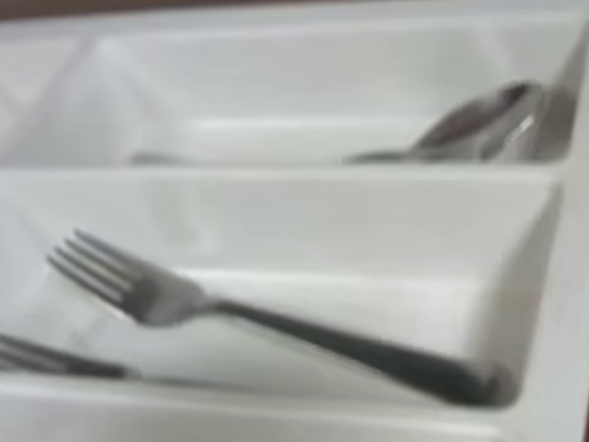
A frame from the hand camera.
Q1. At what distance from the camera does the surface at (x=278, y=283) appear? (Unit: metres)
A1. Roughly 0.327 m.

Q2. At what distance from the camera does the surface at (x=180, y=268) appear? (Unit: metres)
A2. Roughly 0.352 m.

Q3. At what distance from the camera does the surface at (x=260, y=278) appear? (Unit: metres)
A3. Roughly 0.332 m.

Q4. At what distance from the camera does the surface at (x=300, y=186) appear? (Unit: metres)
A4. Roughly 0.301 m.

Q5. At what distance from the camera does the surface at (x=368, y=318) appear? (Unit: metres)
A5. Roughly 0.299 m.

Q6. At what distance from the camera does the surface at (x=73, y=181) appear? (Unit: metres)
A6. Roughly 0.347 m.

